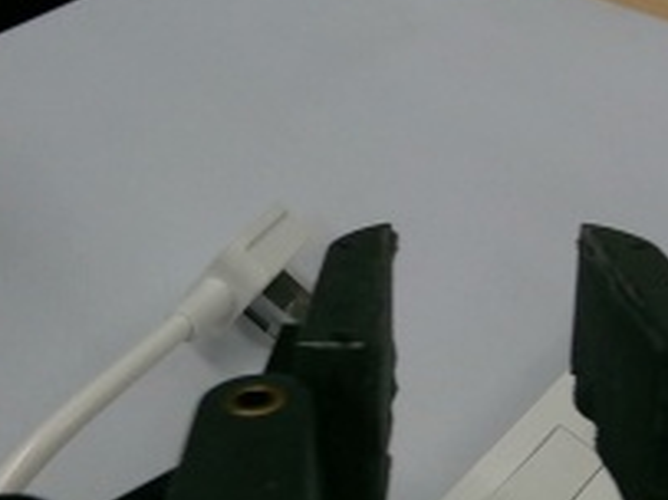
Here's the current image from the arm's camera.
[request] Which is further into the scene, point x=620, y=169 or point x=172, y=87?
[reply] point x=172, y=87
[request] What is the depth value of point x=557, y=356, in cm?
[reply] 20.7 cm
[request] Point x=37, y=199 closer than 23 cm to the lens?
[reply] no
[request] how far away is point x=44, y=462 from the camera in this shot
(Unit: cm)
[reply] 16.1 cm
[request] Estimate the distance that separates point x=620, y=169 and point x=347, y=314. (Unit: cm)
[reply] 20.7 cm
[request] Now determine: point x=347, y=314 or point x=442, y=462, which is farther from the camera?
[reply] point x=442, y=462
